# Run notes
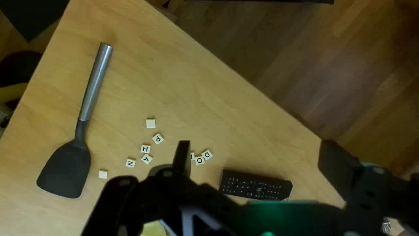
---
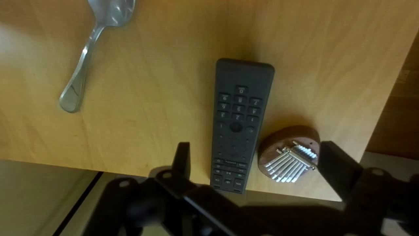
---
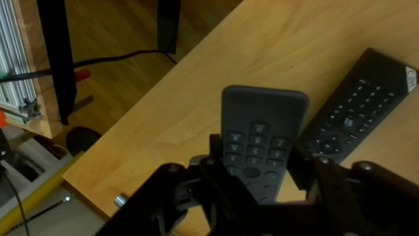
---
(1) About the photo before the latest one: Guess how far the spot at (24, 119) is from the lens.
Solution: 30.9 cm or so.
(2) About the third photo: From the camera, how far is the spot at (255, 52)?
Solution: It's 27.5 cm away.
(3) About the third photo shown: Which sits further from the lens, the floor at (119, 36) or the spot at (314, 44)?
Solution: The floor at (119, 36) lies farther out.
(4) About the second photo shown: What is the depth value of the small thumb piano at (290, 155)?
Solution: About 23.0 cm from the camera.
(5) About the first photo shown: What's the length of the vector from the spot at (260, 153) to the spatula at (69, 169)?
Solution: Around 41.7 cm, point to point.
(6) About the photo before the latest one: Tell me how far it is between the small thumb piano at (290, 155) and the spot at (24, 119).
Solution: About 32.9 cm.
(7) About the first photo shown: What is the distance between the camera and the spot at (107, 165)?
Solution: Approximately 54.7 cm.
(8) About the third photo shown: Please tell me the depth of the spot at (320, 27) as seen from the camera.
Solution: Depth: 24.3 cm.
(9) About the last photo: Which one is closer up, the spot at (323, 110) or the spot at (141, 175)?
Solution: It looks like the spot at (323, 110) is nearer.
